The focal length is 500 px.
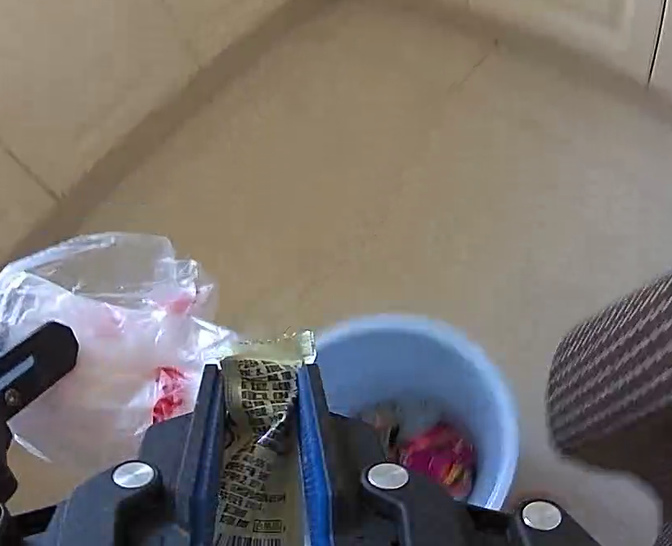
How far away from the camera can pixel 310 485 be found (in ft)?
0.290

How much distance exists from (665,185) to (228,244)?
810 mm

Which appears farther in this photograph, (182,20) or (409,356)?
(182,20)

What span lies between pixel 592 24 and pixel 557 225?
1.217 feet

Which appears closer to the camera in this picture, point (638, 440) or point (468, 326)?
point (638, 440)

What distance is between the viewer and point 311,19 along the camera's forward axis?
1154 mm

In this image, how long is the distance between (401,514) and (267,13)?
47.22 inches

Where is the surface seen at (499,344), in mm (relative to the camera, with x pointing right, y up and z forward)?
(244, -105, 716)

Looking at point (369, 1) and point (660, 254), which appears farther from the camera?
point (369, 1)

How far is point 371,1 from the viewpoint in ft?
3.733

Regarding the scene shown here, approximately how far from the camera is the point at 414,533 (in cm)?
6.8

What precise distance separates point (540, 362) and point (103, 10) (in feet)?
3.148

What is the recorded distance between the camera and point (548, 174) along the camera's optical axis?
820 mm

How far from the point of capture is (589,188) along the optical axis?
790mm

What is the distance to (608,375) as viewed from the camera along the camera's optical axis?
277mm

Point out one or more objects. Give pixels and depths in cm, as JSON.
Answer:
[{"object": "olive-green snack wrapper", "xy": [254, 487], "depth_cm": 11.3}, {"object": "light-blue trash bin", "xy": [454, 356], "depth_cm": 48.7}]

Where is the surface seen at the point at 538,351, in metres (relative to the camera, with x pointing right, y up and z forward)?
(0.300, -0.116, 0.697)

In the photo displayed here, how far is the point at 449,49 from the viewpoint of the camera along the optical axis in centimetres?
100.0
